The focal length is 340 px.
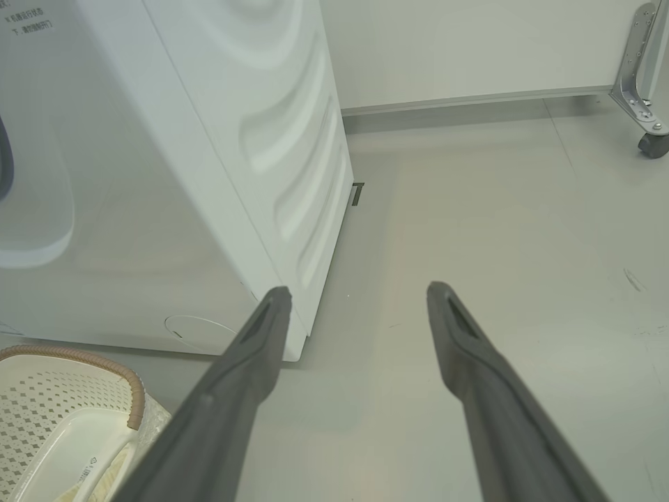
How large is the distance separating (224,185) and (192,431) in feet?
0.890

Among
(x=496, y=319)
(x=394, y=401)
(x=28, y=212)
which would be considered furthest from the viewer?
(x=496, y=319)

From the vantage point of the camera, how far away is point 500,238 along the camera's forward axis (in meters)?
0.587

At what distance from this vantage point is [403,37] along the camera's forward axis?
0.737m

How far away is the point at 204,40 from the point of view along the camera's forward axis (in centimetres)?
27.8

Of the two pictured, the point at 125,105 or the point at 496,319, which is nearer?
the point at 125,105

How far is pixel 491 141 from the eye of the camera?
2.620ft

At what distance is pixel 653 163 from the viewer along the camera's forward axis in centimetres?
63.6

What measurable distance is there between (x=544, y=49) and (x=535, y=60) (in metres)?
0.025

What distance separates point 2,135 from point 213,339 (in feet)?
0.962

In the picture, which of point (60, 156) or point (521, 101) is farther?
point (521, 101)

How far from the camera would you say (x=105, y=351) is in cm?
59.1

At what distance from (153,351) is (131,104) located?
1.492 ft

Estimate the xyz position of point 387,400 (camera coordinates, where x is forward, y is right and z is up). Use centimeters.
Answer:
(43.9, 6.8, -19.2)

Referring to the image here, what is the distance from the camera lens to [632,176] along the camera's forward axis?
624 mm

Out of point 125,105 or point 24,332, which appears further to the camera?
point 24,332

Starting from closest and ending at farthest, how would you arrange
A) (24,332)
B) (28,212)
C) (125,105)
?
(125,105) → (28,212) → (24,332)

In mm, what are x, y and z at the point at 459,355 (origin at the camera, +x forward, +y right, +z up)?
(84, 31, -26)

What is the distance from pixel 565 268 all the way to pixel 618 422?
23.3cm

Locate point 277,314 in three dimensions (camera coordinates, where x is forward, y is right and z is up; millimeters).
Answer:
(98, -16, -18)

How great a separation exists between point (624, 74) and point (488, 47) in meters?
0.316

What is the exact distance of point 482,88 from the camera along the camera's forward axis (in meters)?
0.785

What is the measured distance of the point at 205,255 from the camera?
1.056 ft
